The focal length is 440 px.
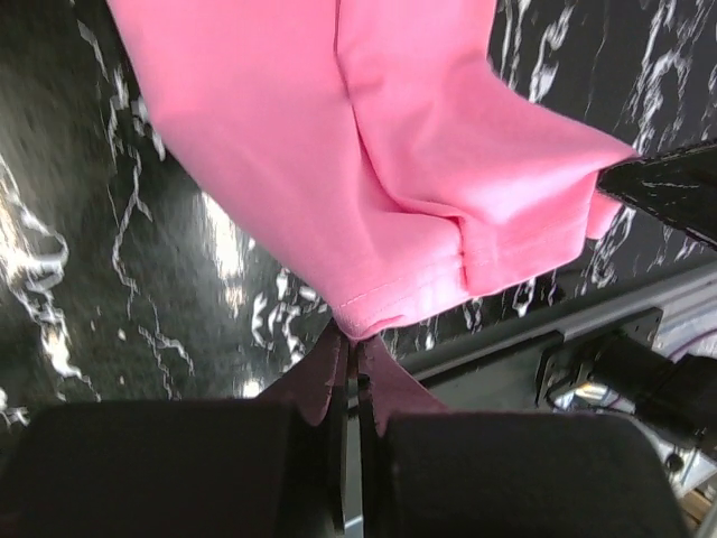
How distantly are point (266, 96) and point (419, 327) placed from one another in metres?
0.214

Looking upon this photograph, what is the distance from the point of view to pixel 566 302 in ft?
1.427

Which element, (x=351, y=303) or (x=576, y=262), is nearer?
(x=351, y=303)

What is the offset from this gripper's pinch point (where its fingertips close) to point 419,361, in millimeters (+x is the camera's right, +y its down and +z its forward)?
(51, 54, 214)

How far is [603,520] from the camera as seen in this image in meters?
0.029

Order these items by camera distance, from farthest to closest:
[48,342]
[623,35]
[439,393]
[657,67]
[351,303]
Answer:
[657,67] > [623,35] > [48,342] > [351,303] > [439,393]

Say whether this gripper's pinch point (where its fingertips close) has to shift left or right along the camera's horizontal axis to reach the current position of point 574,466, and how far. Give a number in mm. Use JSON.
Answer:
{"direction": "right", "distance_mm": 17}

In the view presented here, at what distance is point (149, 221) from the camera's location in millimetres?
223

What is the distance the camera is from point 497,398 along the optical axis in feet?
1.434

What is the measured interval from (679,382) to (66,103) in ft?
1.675

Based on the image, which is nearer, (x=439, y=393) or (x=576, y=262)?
(x=439, y=393)

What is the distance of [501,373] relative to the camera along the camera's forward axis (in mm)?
423

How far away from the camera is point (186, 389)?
10.67 inches

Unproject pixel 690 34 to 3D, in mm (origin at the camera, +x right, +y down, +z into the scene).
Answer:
(277, -201, 364)

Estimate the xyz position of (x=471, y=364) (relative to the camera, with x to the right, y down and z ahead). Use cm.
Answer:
(10.1, 8.4, 39.8)

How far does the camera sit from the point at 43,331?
22.0cm

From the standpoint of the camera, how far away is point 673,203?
0.192m

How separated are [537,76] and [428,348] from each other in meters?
0.219

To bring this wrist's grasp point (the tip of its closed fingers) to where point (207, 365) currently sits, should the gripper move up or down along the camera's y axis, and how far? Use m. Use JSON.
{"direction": "down", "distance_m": 0.039}

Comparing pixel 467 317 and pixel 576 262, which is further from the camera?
pixel 576 262

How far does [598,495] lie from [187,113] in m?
0.189

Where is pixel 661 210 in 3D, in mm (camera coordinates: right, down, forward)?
(137, -29, 196)

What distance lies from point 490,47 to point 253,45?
0.524ft

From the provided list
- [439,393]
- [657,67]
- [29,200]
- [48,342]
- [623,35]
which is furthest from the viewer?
[657,67]

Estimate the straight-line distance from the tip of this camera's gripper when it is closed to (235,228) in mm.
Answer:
128

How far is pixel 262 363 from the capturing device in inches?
11.43

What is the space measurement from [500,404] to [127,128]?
403 millimetres
